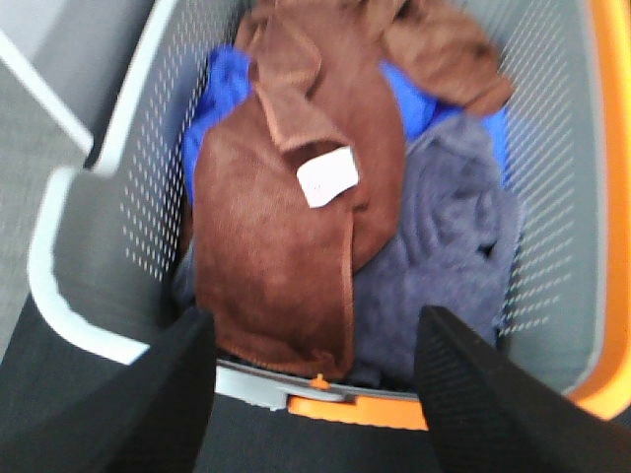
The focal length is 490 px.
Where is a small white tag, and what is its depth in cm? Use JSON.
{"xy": [327, 177], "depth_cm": 29.0}
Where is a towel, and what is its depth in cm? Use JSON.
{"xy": [287, 227], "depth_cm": 30.2}
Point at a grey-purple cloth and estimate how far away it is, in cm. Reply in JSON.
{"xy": [444, 256], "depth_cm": 31.9}
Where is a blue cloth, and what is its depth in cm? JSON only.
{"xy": [222, 94], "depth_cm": 37.5}
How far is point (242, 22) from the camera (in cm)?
43.2
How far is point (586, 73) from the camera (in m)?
0.281
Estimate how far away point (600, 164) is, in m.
0.249
